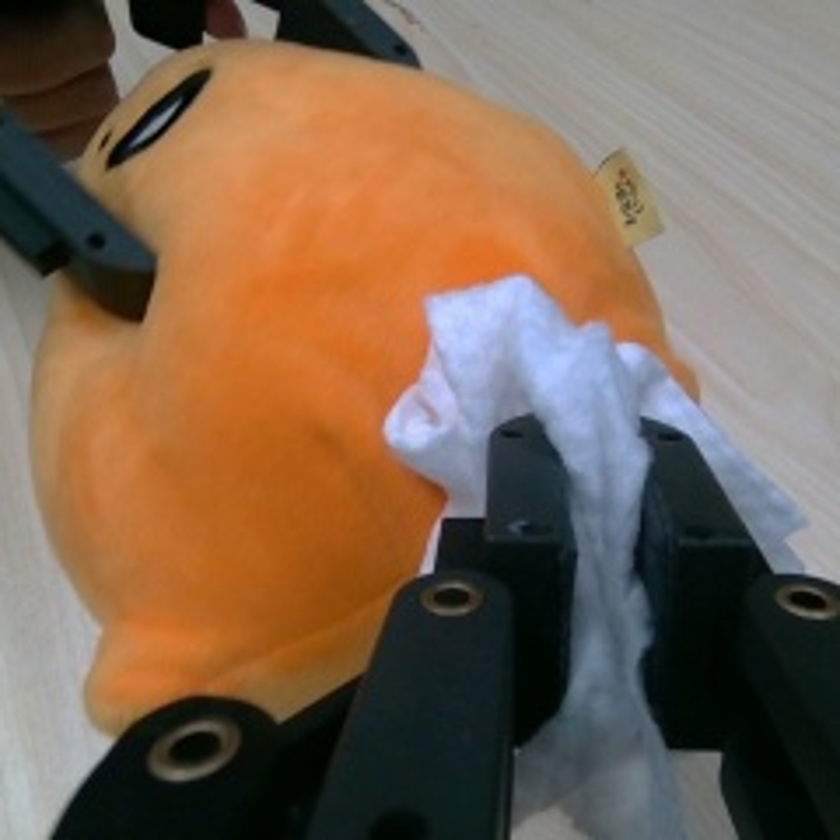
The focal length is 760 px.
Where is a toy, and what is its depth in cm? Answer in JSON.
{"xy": [330, 190], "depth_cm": 12.5}
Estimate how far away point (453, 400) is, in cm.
10.0
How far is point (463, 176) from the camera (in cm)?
13.2
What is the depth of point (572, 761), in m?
0.08
